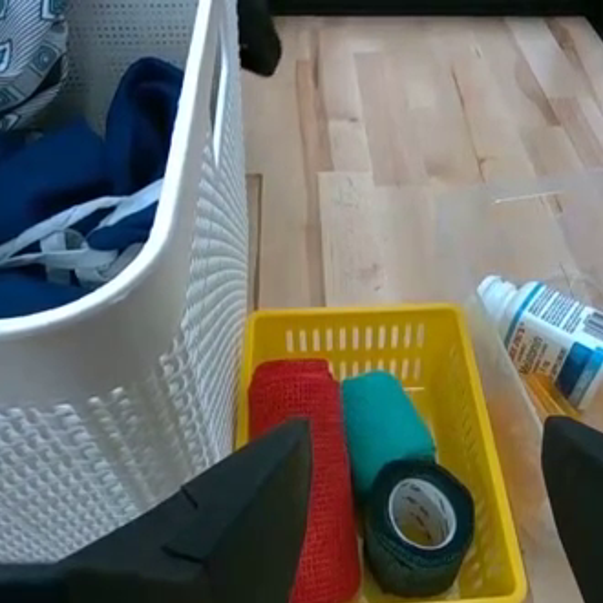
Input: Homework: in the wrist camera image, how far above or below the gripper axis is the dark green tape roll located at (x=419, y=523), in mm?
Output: 112 down
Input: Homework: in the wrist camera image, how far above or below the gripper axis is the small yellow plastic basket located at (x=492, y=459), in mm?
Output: 90 down
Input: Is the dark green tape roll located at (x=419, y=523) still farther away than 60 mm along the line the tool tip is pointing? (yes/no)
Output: yes
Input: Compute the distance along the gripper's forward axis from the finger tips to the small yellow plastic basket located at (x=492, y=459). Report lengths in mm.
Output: 139
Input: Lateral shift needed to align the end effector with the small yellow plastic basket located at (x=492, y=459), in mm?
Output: 42 to the right
